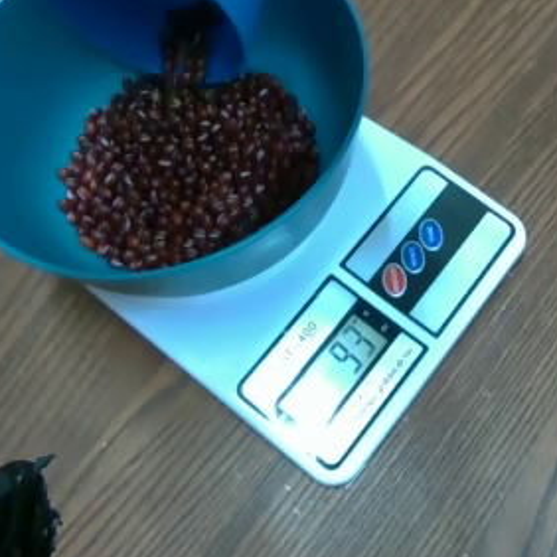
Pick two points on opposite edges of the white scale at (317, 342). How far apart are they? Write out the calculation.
True size ~ 15.1 cm
Opposite edges: (214, 393), (417, 148)
Apparent size = sqrt((417 - 214)**2 + (393 - 148)**2) = 318 px
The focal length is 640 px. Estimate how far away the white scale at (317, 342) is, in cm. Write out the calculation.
Distance = focal length * true size / apparent size = 640 * 15.1 / 318 = 30.4 cm
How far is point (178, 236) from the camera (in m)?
0.28
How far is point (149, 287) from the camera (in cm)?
22.4
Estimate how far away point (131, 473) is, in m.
0.29
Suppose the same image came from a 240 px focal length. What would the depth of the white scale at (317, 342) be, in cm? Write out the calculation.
Distance = focal length * true size / apparent size = 240 * 15.1 / 318 = 11.4 cm
